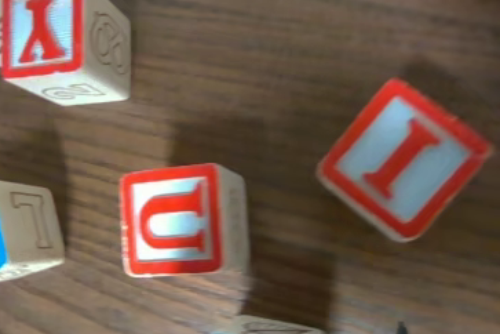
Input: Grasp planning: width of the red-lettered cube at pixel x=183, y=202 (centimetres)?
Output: 3.8
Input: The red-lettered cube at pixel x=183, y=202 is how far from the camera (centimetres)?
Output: 12.5
